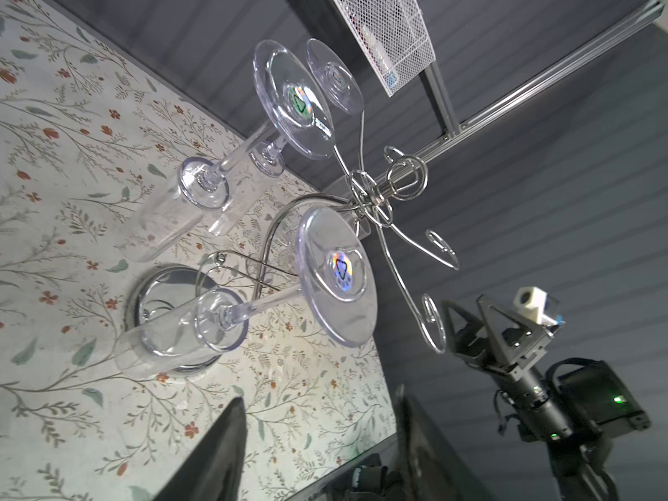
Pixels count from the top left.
Operator: I need to know which of pixel (99, 358) and pixel (636, 236) is farther from the camera.
Robot: pixel (636, 236)
Operator: I need to know which of pixel (462, 324) and pixel (343, 255) is farther from the camera.
Robot: pixel (462, 324)
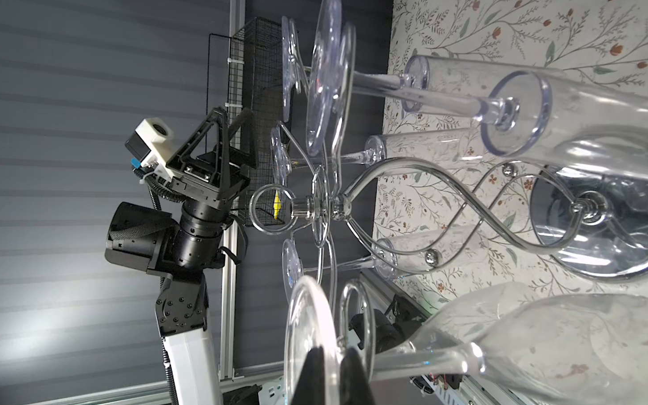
Operator: I need to know which of pixel (0, 45) and pixel (542, 221) is farther from the camera.
Robot: pixel (0, 45)
Operator: I need to know which of pixel (117, 361) and pixel (326, 340) is farther from the camera.
Robot: pixel (117, 361)
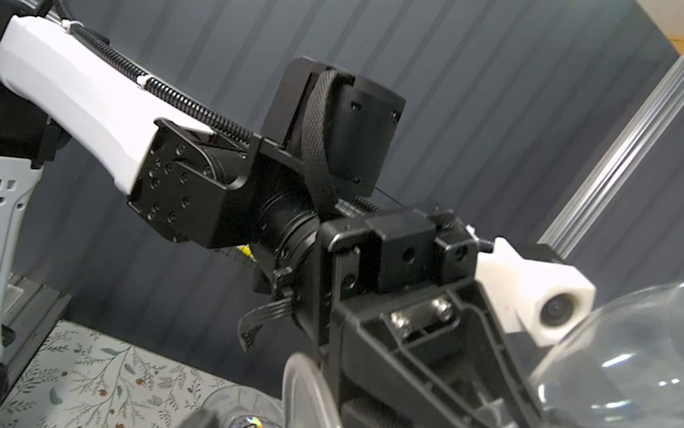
Operator: I need to know which of pixel (393, 24) and pixel (549, 120) is farther from the camera.
Robot: pixel (549, 120)
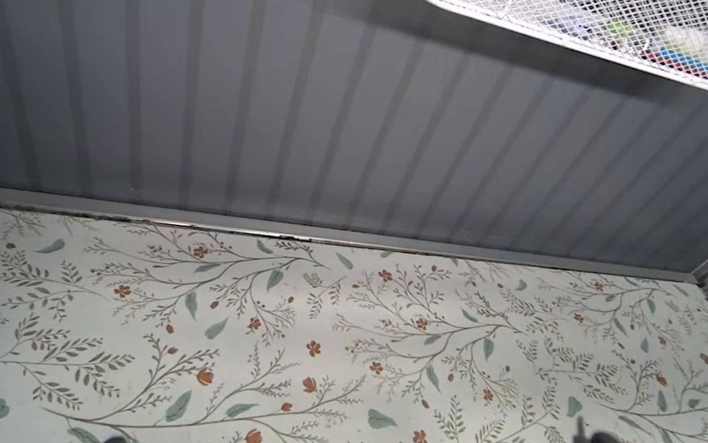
Operator: I need to know which of pixel (317, 117) and pixel (558, 167) is farther from the camera.
Robot: pixel (558, 167)
